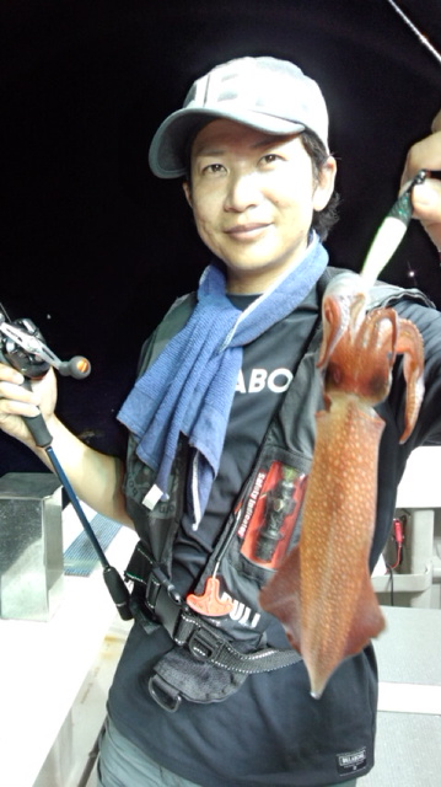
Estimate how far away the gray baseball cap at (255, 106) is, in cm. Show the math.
Endpoints: (150, 142), (328, 114)
Actual size ≈ 20.7 cm
Size in the image = √((328 − 150)² + (142 − 114)²) = 180 px
Focal length ≈ 580 px
Distance from the camera = focal length × actual size / size in the image = 580 × 20.7 / 180 = 66.7 cm
